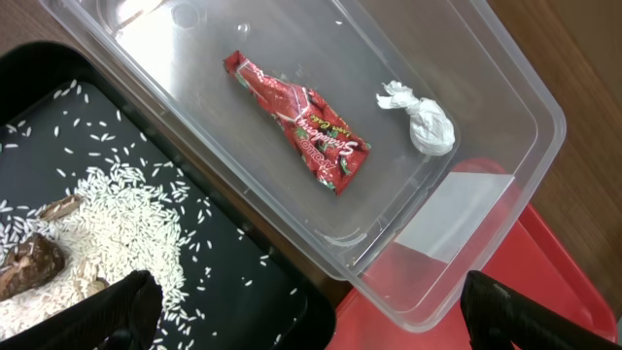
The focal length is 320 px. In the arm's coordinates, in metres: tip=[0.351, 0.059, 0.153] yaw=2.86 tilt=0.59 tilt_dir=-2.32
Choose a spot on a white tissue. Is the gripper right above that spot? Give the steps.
White tissue: pixel (432, 137)
Going straight down, the gripper lands at: (249, 231)
Gap right in the picture ~ 0.149 m
Gap up in the picture ~ 0.079 m
Picture right, in the arm's axes = (cos(yaw), sin(yaw)) = (cos(2.86), sin(2.86)) = (-0.961, 0.278)
Picture up, in the arm's axes = (-sin(yaw), cos(yaw)) = (-0.278, -0.961)
Move = gap right * picture right + gap up * picture up = 0.149 * (-0.961, 0.278) + 0.079 * (-0.278, -0.961) = (-0.165, -0.034) m
New position = tip + move = (0.351, 0.059) + (-0.165, -0.034) = (0.186, 0.025) m
Length of the move = sqrt((-0.165)**2 + (-0.034)**2) = 0.168 m
Lined up (within 0.02 m)? 0.168 >= 0.02, so no
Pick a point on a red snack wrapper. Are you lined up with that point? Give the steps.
Red snack wrapper: pixel (333, 150)
Going straight down, the gripper lands at: (249, 231)
Gap right in the picture ~ 0.065 m
Gap up in the picture ~ 0.066 m
Picture right, in the arm's axes = (cos(yaw), sin(yaw)) = (cos(2.86), sin(2.86)) = (-0.961, 0.278)
Picture up, in the arm's axes = (-sin(yaw), cos(yaw)) = (-0.278, -0.961)
Move = gap right * picture right + gap up * picture up = 0.065 * (-0.961, 0.278) + 0.066 * (-0.278, -0.961) = (-0.081, -0.045) m
New position = tip + move = (0.351, 0.059) + (-0.081, -0.045) = (0.270, 0.014) m
Length of the move = sqrt((-0.081)**2 + (-0.045)**2) = 0.093 m
Lined up (within 0.02 m)? 0.093 >= 0.02, so no
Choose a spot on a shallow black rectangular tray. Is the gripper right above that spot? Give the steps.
Shallow black rectangular tray: pixel (256, 312)
Going straight down, the gripper lands at: (249, 231)
Gap right in the picture ~ 0.007 m
Gap up in the picture ~ -0.065 m
Picture right, in the arm's axes = (cos(yaw), sin(yaw)) = (cos(2.86), sin(2.86)) = (-0.961, 0.278)
Picture up, in the arm's axes = (-sin(yaw), cos(yaw)) = (-0.278, -0.961)
Move = gap right * picture right + gap up * picture up = 0.007 * (-0.961, 0.278) + (-0.065) * (-0.278, -0.961) = (0.011, 0.064) m
New position = tip + move = (0.351, 0.059) + (0.011, 0.064) = (0.362, 0.123) m
Length of the move = sqrt(0.011**2 + 0.064**2) = 0.065 m
Lined up (within 0.02 m)? 0.065 >= 0.02, so no
